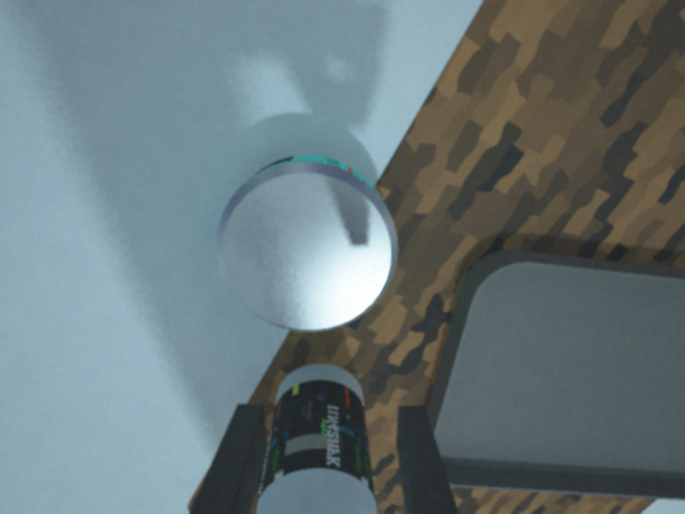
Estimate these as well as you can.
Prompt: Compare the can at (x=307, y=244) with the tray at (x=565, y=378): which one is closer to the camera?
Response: The can.

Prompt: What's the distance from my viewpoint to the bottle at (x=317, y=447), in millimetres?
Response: 177 mm.

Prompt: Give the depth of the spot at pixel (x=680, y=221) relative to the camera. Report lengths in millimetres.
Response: 209 mm.

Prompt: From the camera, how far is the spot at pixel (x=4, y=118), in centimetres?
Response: 17.8 cm.

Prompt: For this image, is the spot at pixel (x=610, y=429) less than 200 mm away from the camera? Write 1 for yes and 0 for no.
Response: 0

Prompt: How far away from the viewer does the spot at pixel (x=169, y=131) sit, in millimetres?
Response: 182 mm.

